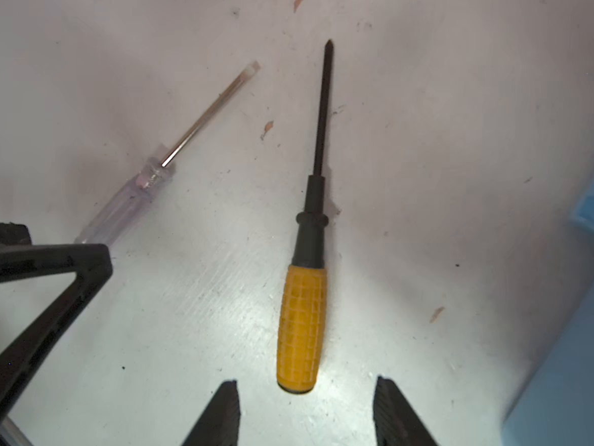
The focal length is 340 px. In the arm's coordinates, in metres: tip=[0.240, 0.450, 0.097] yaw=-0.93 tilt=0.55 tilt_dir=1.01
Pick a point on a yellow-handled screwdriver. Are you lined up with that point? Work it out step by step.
Yellow-handled screwdriver: at (303, 323)
Going straight down, the gripper lands at: (330, 323)
Error right in the image: about -0.011 m
Error up in the image: about 0.002 m
Image right, in the arm's axes = (cos(yaw), sin(yaw)) = (cos(-0.93), sin(-0.93)) = (0.598, -0.802)
Image up, in the arm's axes = (-sin(yaw), cos(yaw)) = (0.802, 0.598)
Move = error right * image right + error up * image up = -0.011 * (0.598, -0.802) + 0.002 * (0.802, 0.598) = (-0.005, 0.010) m
Target = tip + move = (0.240, 0.450) + (-0.005, 0.010) = (0.235, 0.460) m
Distance to move = sqrt((-0.005)^2 + 0.010^2) = 0.011 m
Lined up (within 0.02 m)? 0.011 < 0.02, so yes
